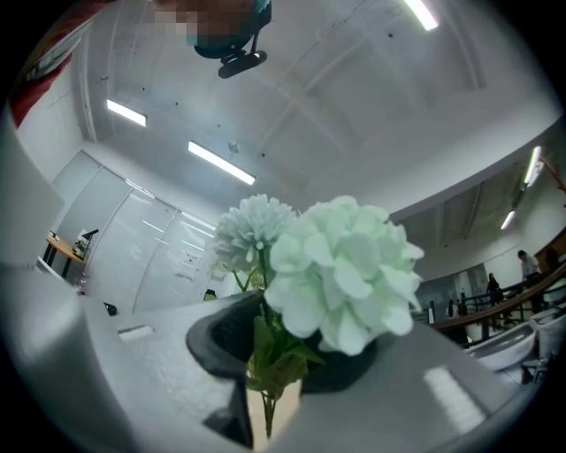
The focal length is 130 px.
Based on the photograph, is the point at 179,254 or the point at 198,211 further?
the point at 198,211

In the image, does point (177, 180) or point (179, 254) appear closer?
point (179, 254)

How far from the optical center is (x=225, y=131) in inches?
87.51

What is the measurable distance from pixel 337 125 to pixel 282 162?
4.304 feet

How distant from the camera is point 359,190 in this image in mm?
1825

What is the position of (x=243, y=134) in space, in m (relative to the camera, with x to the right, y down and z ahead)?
(-0.792, -1.800, 2.269)

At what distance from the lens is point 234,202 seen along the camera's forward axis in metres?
3.307

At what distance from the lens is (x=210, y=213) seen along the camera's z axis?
2820 mm

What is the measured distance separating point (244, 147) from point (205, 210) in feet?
5.338

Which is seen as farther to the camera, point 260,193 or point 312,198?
point 260,193

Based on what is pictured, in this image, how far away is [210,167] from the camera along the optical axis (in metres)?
2.806

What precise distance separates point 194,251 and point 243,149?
231.5 centimetres

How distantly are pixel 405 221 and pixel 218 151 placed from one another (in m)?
5.527

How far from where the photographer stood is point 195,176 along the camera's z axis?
9.473ft

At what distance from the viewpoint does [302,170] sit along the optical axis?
2810 mm

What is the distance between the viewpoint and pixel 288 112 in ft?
6.217

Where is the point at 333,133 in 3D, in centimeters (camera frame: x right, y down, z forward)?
(90.7, -168.2, 206.5)
